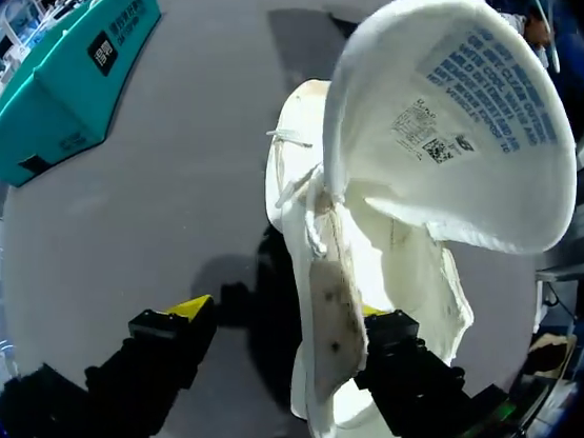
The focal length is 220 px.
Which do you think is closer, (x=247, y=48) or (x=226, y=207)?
(x=226, y=207)

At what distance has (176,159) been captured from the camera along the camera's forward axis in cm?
18.5

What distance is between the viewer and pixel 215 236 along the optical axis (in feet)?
0.565

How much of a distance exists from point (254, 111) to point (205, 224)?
0.121 metres

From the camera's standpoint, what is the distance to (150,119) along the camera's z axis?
0.640ft

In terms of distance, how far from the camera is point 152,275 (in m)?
0.160

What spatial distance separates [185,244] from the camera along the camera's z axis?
0.169 m

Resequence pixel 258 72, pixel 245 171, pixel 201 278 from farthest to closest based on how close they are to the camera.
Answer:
pixel 258 72 > pixel 245 171 > pixel 201 278

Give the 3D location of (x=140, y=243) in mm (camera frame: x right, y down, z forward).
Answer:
(-135, 22, 165)

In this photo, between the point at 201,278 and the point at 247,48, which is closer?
the point at 201,278

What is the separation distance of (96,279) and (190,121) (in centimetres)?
19.1

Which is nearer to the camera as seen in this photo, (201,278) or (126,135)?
(201,278)

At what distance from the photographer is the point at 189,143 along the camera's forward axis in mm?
190

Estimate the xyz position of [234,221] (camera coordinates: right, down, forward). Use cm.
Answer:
(-4.7, 0.2, 17.6)

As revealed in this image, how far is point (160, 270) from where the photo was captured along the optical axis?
0.162 m

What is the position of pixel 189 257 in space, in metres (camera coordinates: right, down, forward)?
(-0.083, 0.031, 0.167)

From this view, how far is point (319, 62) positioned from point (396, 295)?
10.59 inches

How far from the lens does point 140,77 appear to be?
0.694 feet

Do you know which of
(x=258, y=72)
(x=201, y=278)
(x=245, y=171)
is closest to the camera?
(x=201, y=278)

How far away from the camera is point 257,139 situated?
194 mm

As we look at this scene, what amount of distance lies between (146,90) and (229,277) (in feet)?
0.840

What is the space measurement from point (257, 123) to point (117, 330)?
0.245 meters

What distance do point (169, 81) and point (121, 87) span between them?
86 mm
